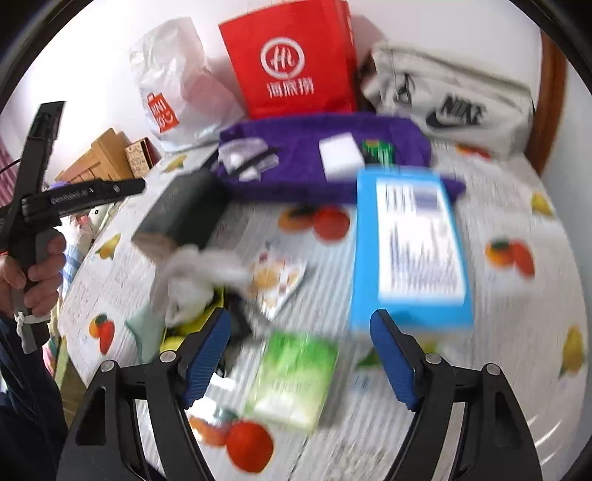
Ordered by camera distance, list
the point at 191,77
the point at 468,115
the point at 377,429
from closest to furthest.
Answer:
1. the point at 377,429
2. the point at 468,115
3. the point at 191,77

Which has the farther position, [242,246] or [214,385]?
[242,246]

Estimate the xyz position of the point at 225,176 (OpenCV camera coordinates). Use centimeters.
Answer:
(-12.2, -12.1, 33.9)

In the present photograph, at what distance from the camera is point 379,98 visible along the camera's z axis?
338 millimetres

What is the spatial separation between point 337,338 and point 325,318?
0.022m

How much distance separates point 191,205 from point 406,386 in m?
0.255

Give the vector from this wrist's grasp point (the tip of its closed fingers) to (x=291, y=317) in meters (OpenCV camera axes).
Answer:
(-0.010, 0.023, 0.071)

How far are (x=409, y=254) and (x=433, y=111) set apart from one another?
31.0cm

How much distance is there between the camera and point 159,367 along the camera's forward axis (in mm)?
61

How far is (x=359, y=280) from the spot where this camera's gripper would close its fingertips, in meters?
0.047

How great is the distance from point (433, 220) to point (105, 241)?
537 mm

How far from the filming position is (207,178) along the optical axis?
25.8 cm

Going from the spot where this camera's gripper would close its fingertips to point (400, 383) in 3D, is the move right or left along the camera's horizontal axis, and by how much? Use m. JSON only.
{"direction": "right", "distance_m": 0.036}

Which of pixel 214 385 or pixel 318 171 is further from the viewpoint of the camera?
pixel 318 171

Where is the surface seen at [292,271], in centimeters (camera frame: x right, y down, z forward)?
(-0.9, 1.9, 22.8)

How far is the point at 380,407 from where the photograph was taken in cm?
13.9

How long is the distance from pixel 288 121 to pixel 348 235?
278 millimetres

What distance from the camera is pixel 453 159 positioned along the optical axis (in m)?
0.295

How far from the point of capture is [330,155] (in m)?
0.276

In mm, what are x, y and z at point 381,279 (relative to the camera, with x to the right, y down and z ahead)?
(54, 18, 145)

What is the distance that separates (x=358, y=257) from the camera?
15.9 cm

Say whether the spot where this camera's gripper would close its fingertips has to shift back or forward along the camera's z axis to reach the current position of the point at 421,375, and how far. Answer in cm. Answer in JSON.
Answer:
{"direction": "back", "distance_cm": 6.6}

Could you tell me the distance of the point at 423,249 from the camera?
0.490ft

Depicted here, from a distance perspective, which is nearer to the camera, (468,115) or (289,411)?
(289,411)

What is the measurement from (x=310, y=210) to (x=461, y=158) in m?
0.285

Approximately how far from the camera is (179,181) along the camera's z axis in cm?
26.5

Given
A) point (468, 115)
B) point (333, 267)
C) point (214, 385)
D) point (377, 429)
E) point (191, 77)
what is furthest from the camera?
point (191, 77)
